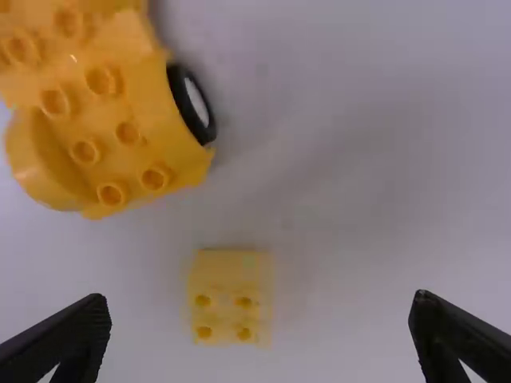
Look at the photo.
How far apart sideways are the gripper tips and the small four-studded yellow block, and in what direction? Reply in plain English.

About 1.0 cm to the left, I think.

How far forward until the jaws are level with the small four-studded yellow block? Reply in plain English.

1.7 cm or so.

